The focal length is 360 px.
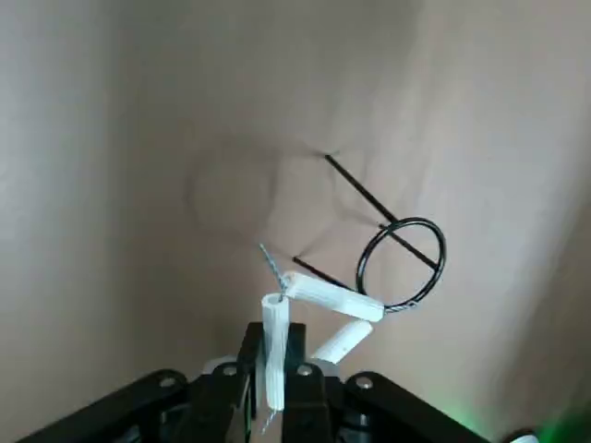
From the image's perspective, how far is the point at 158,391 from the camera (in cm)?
9.8

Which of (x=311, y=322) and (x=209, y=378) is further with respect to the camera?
(x=311, y=322)

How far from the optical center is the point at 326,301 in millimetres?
149

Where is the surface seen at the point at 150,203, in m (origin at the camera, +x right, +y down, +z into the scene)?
(-0.129, -0.020, 0.315)

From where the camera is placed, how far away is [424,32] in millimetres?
346

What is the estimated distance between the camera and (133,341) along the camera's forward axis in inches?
14.09

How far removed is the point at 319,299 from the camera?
148 millimetres

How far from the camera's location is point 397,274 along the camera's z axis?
1.490 feet

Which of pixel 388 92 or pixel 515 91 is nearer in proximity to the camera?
pixel 388 92

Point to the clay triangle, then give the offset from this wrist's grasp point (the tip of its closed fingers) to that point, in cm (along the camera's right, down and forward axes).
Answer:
[333,294], offset (2.4, -2.2, -0.6)

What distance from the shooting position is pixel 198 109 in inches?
11.82

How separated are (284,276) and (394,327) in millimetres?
387

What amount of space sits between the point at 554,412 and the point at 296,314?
0.728 m

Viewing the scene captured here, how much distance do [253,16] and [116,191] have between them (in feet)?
0.603

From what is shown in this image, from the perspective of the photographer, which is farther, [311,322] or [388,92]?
[311,322]

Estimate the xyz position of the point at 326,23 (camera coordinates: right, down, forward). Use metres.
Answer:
(0.026, -0.178, 0.311)

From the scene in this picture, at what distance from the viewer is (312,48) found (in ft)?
1.032

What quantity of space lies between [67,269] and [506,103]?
0.491 m
